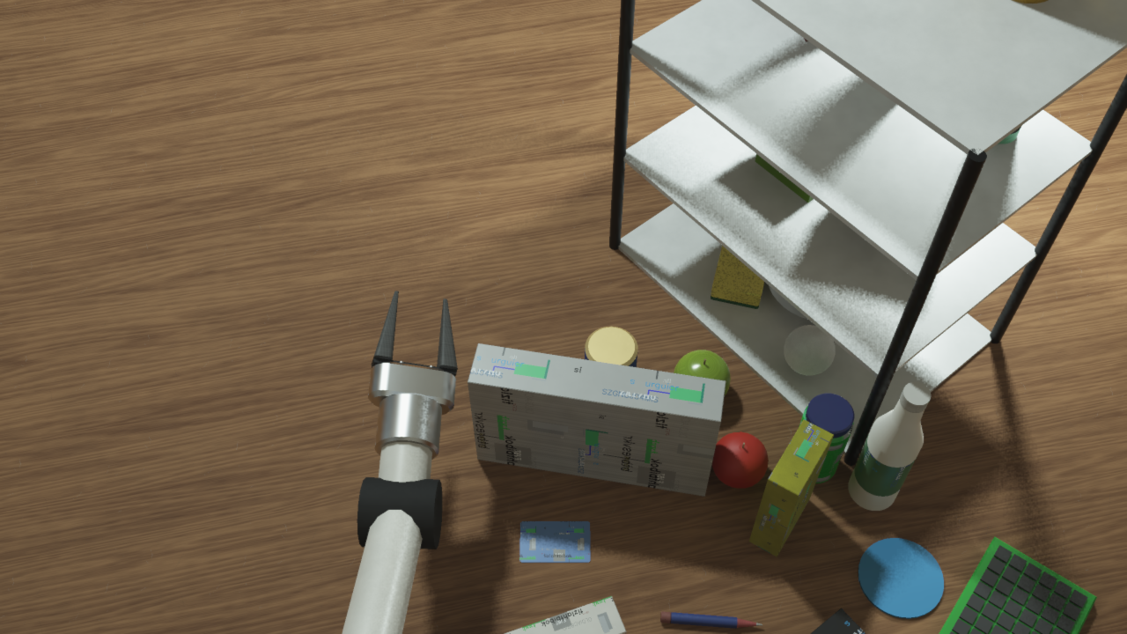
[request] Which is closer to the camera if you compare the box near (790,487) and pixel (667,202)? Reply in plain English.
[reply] In this photo, of the box near (790,487) and pixel (667,202), the one closer to the camera is the box near (790,487).
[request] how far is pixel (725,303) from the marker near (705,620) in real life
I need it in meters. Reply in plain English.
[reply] The real-world distance between the marker near (705,620) and pixel (725,303) is approximately 0.46 metres.
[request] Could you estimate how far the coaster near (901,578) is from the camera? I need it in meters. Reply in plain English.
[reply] From the lens, the coaster near (901,578) is about 1.40 metres away.
